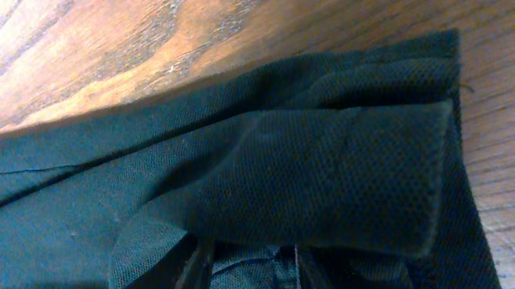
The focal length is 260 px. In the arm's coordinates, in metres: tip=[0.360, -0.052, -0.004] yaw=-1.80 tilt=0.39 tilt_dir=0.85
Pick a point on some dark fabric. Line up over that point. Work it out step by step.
Dark fabric: pixel (294, 164)
Going straight down, the gripper lands at: (254, 238)
Gap right in the image ≈ 0.018 m
Gap up in the image ≈ 0.038 m
Image right, in the arm's axes = (cos(yaw), sin(yaw)) = (cos(-1.80), sin(-1.80)) = (-0.227, -0.974)
Image up, in the arm's axes = (-sin(yaw), cos(yaw)) = (0.974, -0.227)
Move = gap right * image right + gap up * image up = 0.018 * (-0.227, -0.974) + 0.038 * (0.974, -0.227) = (0.033, -0.026) m
New position = tip + move = (0.360, -0.052) + (0.033, -0.026) = (0.393, -0.078) m
Distance to move = sqrt(0.033^2 + (-0.026)^2) = 0.042 m
Lined up before the move (within 0.02 m)? 0.042 >= 0.02, so no
